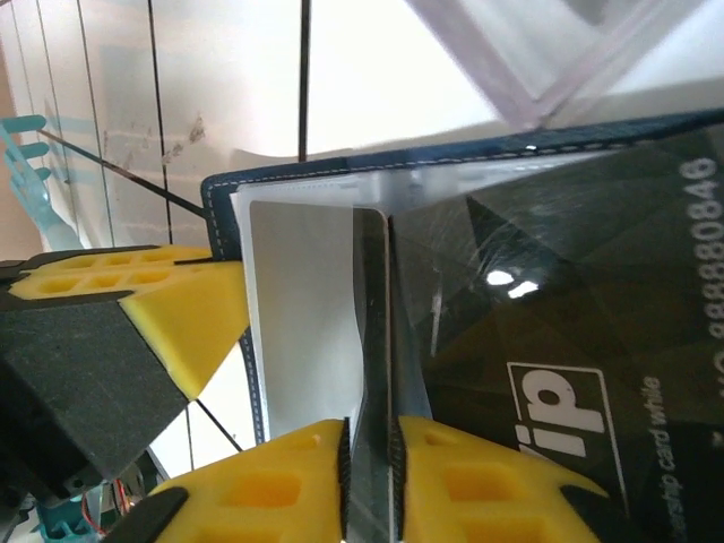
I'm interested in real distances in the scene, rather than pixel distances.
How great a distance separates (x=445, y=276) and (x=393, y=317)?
17mm

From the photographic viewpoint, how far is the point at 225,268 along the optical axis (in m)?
0.13

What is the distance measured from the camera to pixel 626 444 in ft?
0.20

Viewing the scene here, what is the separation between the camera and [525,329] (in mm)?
68

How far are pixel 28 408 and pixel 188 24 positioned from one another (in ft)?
0.42

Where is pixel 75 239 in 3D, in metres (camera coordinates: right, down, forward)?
(-0.209, -0.027, 0.323)

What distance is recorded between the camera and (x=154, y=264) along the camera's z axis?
5.51 inches

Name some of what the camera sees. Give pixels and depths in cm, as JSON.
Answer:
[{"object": "black credit card", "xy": [566, 341], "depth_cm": 6.4}]

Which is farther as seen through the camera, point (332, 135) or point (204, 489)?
point (332, 135)

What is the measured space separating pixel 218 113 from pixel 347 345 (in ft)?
0.30

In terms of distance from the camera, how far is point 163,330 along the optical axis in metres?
0.12

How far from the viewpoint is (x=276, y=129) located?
0.12 meters

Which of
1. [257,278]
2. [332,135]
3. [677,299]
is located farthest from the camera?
[257,278]

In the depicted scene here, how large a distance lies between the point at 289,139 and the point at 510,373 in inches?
3.30

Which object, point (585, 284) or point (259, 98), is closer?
point (585, 284)

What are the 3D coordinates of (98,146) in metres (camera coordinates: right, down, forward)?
(-0.153, -0.076, 0.258)

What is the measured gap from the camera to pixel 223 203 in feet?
0.43

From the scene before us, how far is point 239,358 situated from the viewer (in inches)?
6.88
